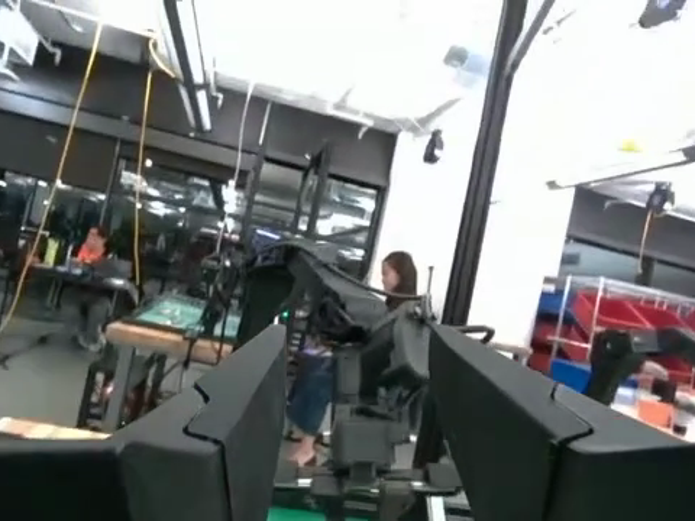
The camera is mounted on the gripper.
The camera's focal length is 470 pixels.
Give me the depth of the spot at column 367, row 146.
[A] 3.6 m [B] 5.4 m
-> [B]
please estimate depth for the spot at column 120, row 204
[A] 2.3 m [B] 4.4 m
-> [B]
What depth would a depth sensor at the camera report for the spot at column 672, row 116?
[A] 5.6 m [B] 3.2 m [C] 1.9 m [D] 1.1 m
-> [B]
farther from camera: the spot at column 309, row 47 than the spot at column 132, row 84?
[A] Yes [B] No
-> [B]
